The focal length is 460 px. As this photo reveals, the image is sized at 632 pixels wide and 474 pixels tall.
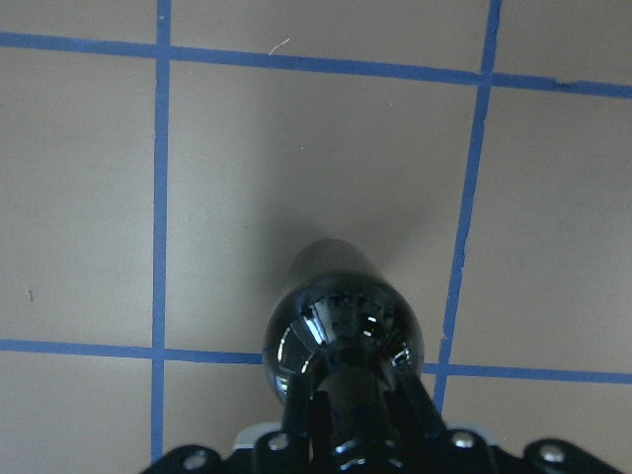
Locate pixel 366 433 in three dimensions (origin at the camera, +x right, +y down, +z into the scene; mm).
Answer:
(12, 50, 117)

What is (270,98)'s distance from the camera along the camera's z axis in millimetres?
344

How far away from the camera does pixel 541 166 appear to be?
360mm

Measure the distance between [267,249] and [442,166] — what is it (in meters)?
0.15

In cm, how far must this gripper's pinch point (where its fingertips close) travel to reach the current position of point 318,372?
1.6

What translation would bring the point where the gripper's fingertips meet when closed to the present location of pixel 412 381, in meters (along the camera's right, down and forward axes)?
(0.018, -0.011, -0.010)

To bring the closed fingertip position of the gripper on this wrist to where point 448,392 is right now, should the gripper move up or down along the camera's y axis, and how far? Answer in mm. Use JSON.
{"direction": "down", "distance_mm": 78}

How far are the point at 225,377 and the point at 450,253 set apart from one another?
0.22 meters

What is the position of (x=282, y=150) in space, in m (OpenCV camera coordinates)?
(-0.029, -0.066, 0.352)

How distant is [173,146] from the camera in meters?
0.35

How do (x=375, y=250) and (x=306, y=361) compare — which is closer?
(x=306, y=361)

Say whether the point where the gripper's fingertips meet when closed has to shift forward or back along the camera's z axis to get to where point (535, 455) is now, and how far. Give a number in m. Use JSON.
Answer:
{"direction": "back", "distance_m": 0.056}

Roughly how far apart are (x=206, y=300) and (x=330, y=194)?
13.3 centimetres

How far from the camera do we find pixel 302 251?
1.175 feet

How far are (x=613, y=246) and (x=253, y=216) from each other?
296mm

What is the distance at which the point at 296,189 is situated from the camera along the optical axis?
14.09 inches

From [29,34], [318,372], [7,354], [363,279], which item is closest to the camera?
[318,372]

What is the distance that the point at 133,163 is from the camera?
35.0cm

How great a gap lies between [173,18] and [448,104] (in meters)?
0.21

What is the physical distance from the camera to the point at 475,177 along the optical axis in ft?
1.18

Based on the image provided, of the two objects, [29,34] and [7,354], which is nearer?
[29,34]

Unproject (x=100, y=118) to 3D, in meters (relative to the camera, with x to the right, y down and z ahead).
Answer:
(-0.165, -0.088, 0.343)

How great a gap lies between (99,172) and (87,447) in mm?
241

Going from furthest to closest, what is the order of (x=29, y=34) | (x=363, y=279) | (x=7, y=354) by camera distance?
1. (x=7, y=354)
2. (x=29, y=34)
3. (x=363, y=279)

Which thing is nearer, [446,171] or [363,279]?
[363,279]

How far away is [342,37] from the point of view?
0.34 metres

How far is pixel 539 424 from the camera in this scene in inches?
15.99
